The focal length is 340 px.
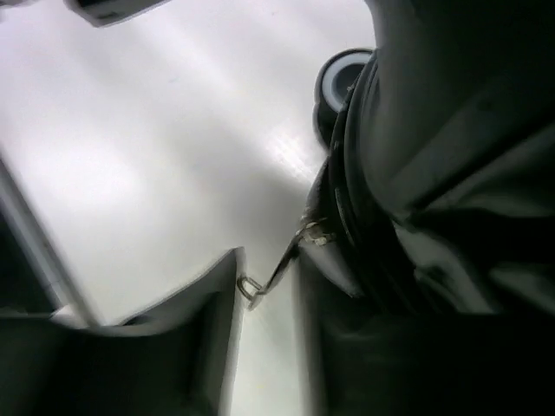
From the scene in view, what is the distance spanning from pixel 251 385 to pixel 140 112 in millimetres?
235

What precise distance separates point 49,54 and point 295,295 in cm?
32.4

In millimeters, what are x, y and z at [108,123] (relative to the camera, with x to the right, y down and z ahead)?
(-146, -77, 297)

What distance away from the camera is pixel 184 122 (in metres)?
0.283

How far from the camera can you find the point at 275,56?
280 millimetres

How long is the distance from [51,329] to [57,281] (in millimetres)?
288

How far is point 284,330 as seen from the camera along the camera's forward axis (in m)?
0.234

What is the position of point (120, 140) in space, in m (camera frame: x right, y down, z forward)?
(-0.132, -0.061, 0.291)

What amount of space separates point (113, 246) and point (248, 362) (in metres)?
0.140

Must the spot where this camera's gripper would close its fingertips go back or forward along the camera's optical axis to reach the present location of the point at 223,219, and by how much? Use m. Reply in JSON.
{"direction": "forward", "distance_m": 0.110}

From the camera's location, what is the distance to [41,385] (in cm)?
3.1

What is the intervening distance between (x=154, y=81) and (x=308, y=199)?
0.571 ft

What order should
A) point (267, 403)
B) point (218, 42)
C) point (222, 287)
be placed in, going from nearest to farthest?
point (222, 287) < point (267, 403) < point (218, 42)

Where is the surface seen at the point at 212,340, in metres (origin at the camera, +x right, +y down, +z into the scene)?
(-0.015, 0.031, 0.083)

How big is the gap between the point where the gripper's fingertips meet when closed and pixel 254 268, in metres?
0.101

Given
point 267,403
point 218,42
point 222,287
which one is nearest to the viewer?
point 222,287

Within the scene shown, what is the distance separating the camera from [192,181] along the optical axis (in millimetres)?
270

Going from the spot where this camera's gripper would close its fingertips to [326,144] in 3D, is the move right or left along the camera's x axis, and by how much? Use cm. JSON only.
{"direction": "right", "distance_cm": 4.3}

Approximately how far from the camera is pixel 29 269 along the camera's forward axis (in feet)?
0.914

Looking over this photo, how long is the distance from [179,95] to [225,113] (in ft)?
0.154

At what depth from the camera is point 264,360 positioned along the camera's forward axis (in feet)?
0.762

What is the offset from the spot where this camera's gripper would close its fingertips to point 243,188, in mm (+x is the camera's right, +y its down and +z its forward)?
(-20, -37, 112)

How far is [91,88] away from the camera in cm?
30.8

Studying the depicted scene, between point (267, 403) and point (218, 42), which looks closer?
point (267, 403)

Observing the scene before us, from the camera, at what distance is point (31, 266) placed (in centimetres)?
27.9

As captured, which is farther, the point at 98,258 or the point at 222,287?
the point at 98,258
